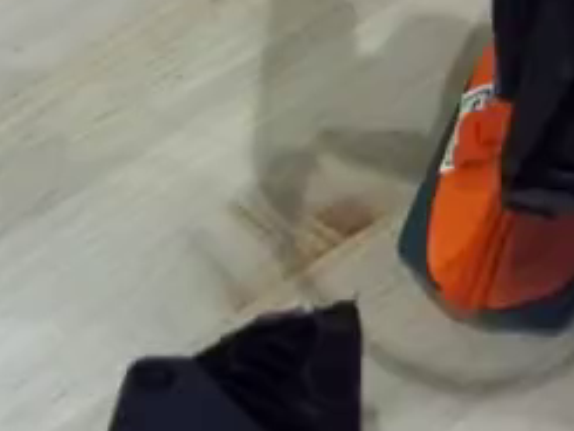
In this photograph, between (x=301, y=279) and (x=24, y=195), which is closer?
(x=301, y=279)

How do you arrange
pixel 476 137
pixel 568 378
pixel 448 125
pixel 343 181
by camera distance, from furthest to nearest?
pixel 343 181, pixel 448 125, pixel 568 378, pixel 476 137

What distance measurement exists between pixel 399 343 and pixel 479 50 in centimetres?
14.9

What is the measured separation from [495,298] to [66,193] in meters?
0.201

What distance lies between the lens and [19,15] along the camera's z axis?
443 mm

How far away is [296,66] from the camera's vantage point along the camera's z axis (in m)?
0.411

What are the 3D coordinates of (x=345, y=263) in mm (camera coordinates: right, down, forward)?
(26, 21, 366)

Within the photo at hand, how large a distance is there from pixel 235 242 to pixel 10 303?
9.9 cm

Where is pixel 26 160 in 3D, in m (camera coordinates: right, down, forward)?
(-0.118, -0.025, 0.407)

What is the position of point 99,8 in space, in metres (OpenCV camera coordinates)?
(-0.092, -0.102, 0.439)

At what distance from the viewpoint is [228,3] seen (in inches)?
16.99

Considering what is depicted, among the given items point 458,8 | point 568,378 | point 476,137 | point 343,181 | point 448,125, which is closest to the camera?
point 476,137

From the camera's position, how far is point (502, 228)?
0.290m

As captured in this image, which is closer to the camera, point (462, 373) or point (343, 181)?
point (462, 373)

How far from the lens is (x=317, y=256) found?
0.368 meters

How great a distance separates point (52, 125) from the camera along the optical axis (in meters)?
0.413

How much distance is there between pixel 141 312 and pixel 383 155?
0.415ft

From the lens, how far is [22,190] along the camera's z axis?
40.0cm

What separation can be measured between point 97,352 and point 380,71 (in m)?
0.181

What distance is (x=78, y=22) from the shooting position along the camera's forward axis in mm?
437

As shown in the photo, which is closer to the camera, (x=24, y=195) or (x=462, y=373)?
(x=462, y=373)

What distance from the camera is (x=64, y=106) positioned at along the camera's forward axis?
1.368ft

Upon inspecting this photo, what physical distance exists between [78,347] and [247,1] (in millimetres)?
187
